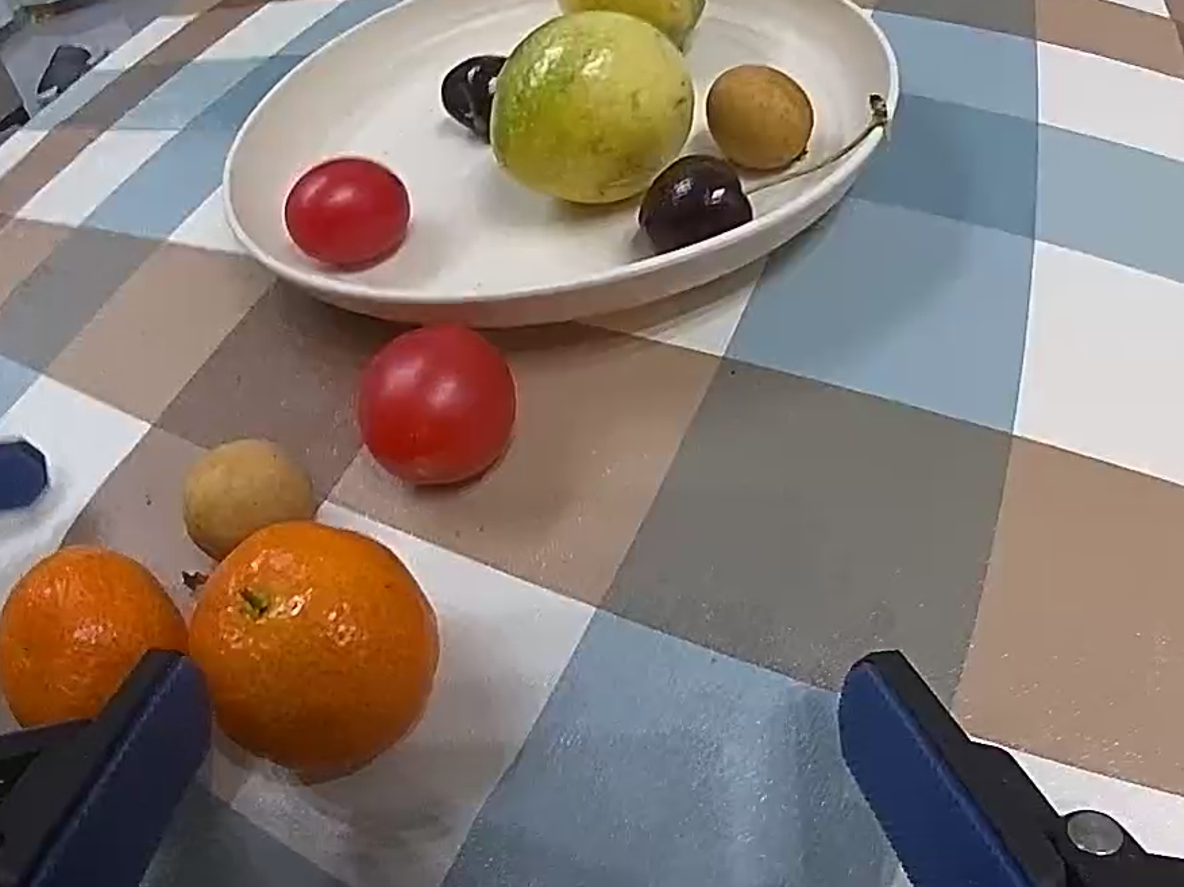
To crop the small brown fruit seen at (756, 116) out of the photo while keeping the brown longan, which edge should you trim from: top or bottom?
Top.
Cropping in from just one edge, from which edge, top or bottom, would the green-yellow fruit seen at (592, 104) survive longer than the brown longan?
Bottom.
If the brown longan were pushed a little toward the left edge of the frame, would it get farther from the centre?
Yes.
To put the red tomato seen at (344, 212) dead centre, is aiming the camera a bit more to the left the correct fix?
Yes.
If this photo were rotated 180 degrees, would the small brown fruit seen at (756, 116) end up to the left or right of the brown longan?
Left.
Which side should I shove the red tomato seen at (344, 212) from, right or left, so it slides out of the frame across the more distant side edge?
Left.
